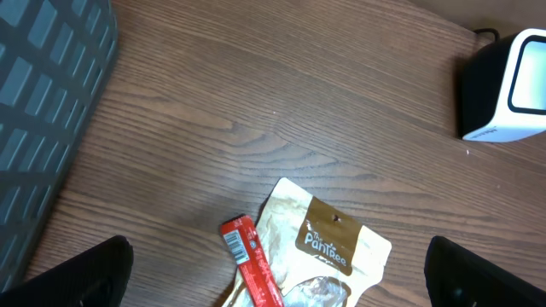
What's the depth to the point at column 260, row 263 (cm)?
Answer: Estimated at 27.9 centimetres.
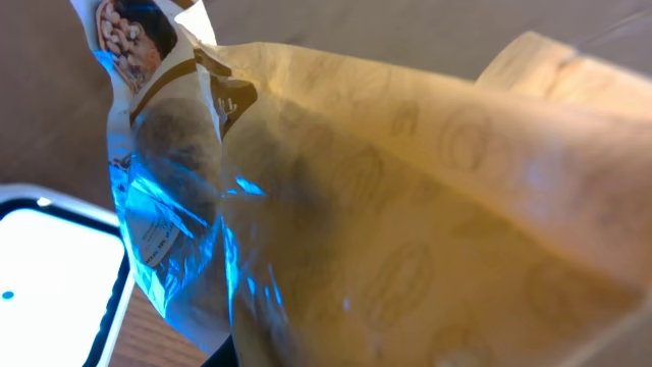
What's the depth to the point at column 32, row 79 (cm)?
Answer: Estimated at 19.7 centimetres.
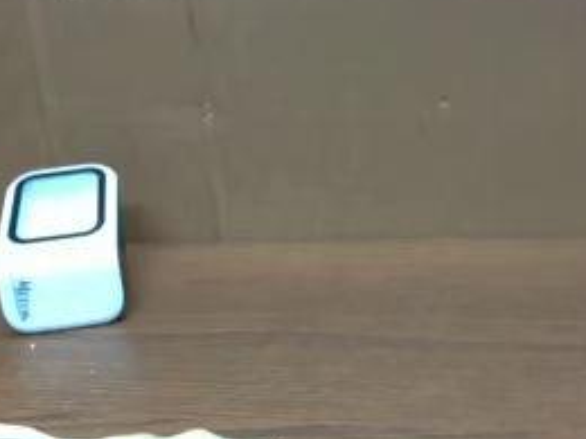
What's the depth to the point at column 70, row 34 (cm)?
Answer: Estimated at 60.6 centimetres.
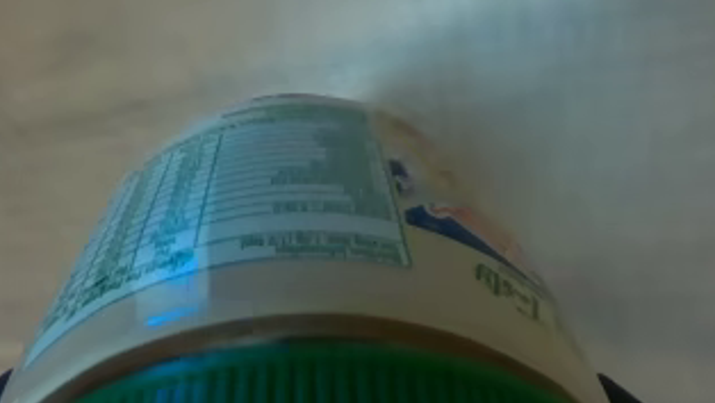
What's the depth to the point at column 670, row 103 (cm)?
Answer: Estimated at 24.9 centimetres.
